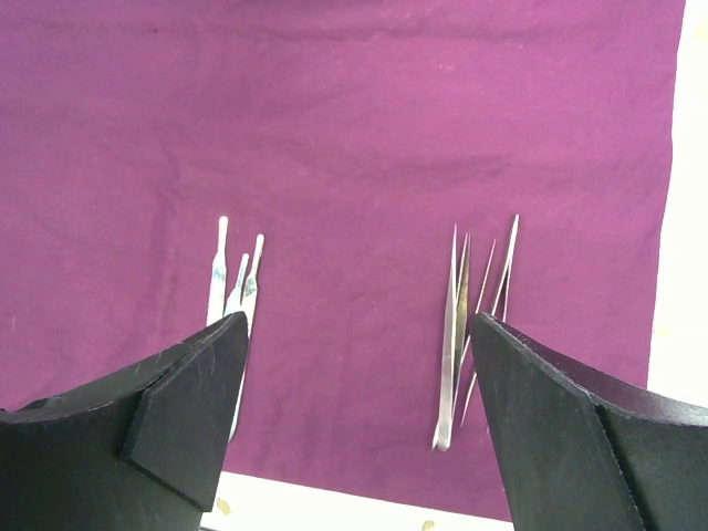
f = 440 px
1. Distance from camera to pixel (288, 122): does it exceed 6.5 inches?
yes
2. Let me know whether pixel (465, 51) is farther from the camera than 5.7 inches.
yes
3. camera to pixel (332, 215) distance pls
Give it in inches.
about 10.9 inches
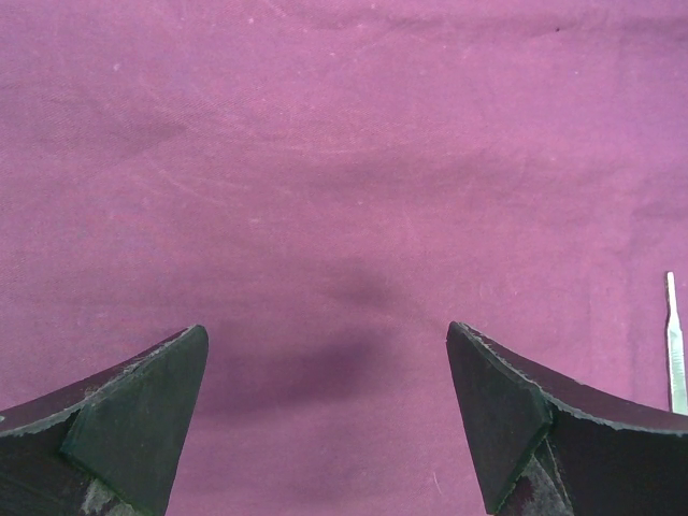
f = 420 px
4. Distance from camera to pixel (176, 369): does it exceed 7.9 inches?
no
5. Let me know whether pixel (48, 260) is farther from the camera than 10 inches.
no
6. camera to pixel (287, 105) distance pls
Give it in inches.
about 6.9 inches
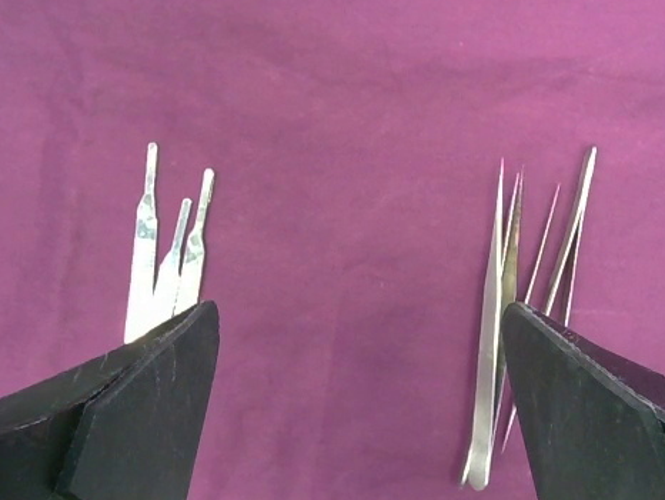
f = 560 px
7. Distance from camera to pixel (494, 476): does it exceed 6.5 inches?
yes
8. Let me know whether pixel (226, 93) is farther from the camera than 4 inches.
yes
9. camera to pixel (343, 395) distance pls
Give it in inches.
about 9.5 inches
